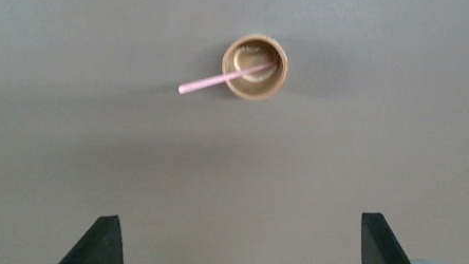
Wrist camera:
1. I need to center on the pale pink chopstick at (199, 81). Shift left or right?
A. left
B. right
A
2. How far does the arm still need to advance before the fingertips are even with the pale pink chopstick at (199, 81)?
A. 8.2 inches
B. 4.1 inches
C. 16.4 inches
C
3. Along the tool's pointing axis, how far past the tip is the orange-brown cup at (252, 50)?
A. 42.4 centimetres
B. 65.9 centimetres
A
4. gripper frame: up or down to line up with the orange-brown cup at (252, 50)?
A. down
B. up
B
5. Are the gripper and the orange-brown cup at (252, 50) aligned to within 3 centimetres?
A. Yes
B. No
B
